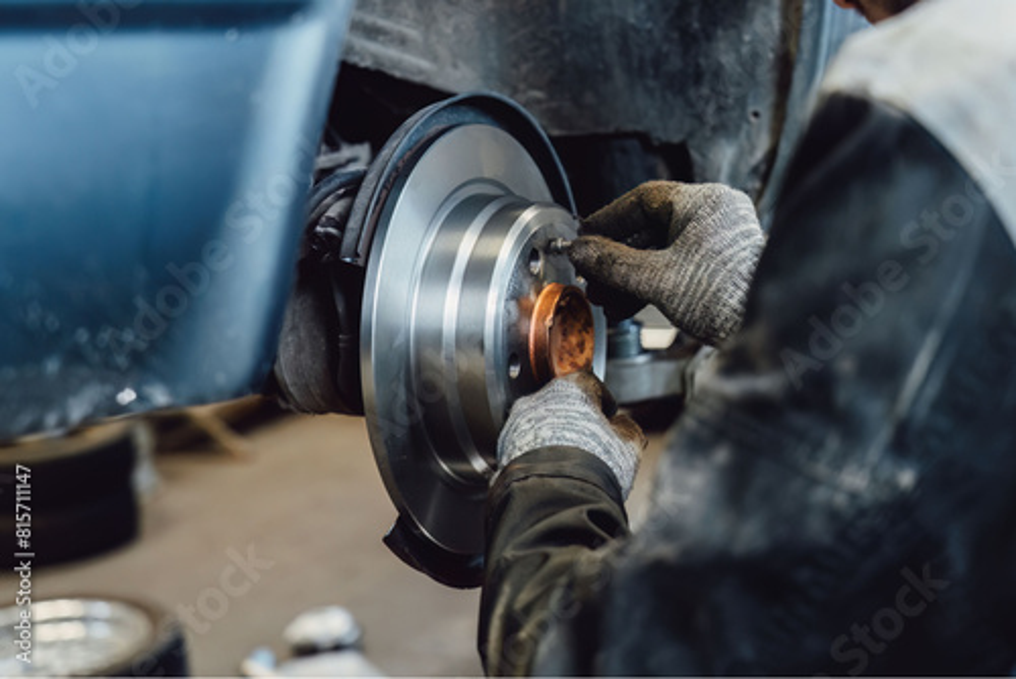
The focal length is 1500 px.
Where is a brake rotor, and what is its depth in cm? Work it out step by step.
Location: (462, 307)
Endpoints: (437, 576), (482, 96)
Span in the image = sqrt((482 - 437)^2 + (576 - 96)^2) = 482 px
Real span ≈ 31.7 cm
Depth = focal length * real span / span in the image = 1500 * 31.7 / 482 = 98.7 cm
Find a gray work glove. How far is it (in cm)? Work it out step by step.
Location: (673, 255)
Endpoints: (572, 247), (756, 263)
Span in the image = sqrt((756 - 572)^2 + (263 - 247)^2) = 185 px
Real span ≈ 11.9 cm
Depth = focal length * real span / span in the image = 1500 * 11.9 / 185 = 96.5 cm
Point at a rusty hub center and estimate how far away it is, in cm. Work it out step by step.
Location: (561, 332)
Endpoints: (557, 377), (565, 285)
Span in the image = sqrt((565 - 557)^2 + (377 - 285)^2) = 92 px
Real span ≈ 6.1 cm
Depth = focal length * real span / span in the image = 1500 * 6.1 / 92 = 99.5 cm
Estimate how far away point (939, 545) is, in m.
0.672
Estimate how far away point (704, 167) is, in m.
1.293
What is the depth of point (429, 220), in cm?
98.2
